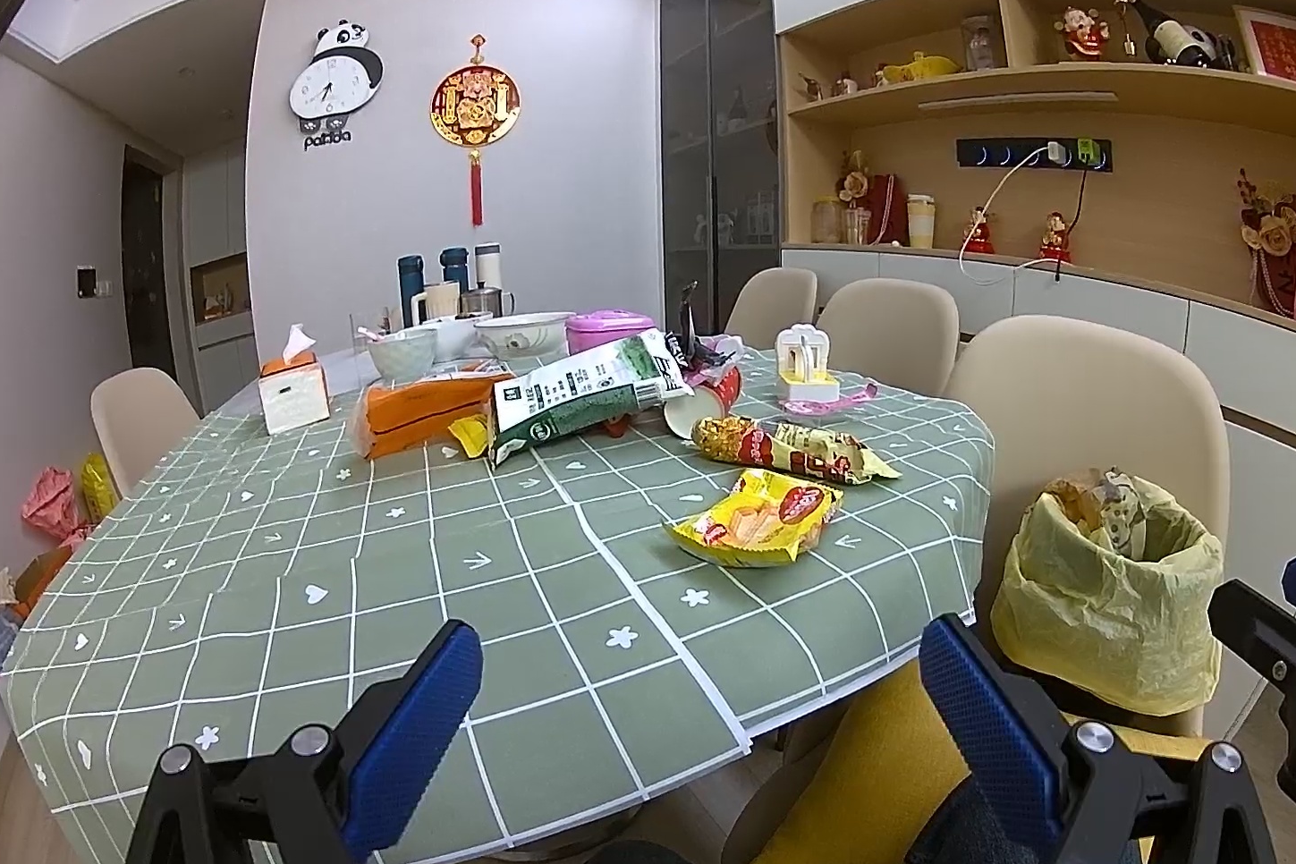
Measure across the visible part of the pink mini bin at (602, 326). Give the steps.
Actual span ≈ 7.7 cm
Edge pixels: (567, 337), (641, 313)
Span in pixels = √((641 - 567)² + (337 - 313)²) = 78 px
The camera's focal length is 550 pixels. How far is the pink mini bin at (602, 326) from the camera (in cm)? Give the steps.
Depth = focal length × actual span / span in pixels = 550 × 7.7 / 78 = 54.3 cm
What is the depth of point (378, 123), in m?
1.535
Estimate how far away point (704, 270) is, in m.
2.077
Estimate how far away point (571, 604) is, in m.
0.246
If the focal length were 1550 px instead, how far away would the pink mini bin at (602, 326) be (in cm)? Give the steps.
Depth = focal length × actual span / span in pixels = 1550 × 7.7 / 78 = 153.0 cm
